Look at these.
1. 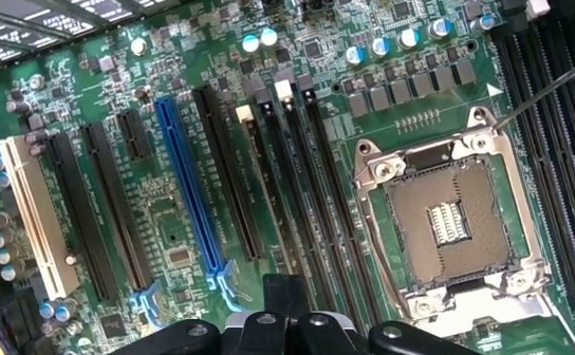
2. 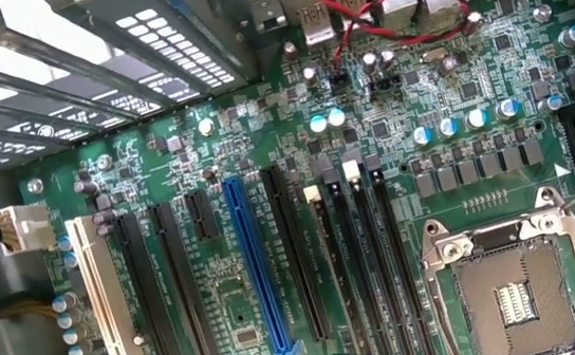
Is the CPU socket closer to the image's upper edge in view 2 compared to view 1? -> no
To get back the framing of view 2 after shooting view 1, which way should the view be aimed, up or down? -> up
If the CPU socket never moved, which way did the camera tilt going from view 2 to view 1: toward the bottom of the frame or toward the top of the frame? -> toward the bottom of the frame
